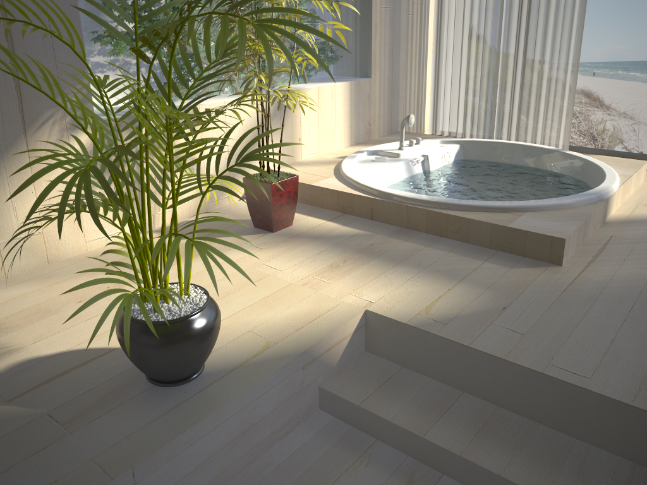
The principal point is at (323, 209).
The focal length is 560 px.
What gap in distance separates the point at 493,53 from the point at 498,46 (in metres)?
0.07

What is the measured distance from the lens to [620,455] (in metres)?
1.57

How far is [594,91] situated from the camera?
12961 mm

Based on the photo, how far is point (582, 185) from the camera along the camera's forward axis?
3.42 metres

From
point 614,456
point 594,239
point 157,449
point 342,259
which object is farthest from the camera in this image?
point 594,239

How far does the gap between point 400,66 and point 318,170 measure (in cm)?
148

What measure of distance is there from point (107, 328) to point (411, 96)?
3.37 meters

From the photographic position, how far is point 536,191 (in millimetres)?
3309

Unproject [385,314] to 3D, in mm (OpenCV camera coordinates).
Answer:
(223, 379, 2003)

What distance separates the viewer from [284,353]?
1780mm

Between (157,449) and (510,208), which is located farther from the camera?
(510,208)

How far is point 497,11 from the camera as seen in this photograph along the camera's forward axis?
4319mm

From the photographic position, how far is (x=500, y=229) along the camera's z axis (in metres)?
2.50

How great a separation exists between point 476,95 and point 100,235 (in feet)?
10.4

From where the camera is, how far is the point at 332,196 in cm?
308

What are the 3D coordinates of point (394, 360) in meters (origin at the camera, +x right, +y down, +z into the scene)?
(0.26, 0.55, 2.01)

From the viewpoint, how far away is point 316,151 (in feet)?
12.6

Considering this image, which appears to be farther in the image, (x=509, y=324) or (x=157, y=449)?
(x=509, y=324)

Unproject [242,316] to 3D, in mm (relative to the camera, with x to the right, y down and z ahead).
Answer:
(-290, 386, 2013)

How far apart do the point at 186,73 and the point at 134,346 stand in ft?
5.89

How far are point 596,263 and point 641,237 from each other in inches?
17.6

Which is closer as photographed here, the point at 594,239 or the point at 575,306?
the point at 575,306

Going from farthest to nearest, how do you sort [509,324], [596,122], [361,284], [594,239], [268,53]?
1. [596,122]
2. [594,239]
3. [361,284]
4. [509,324]
5. [268,53]
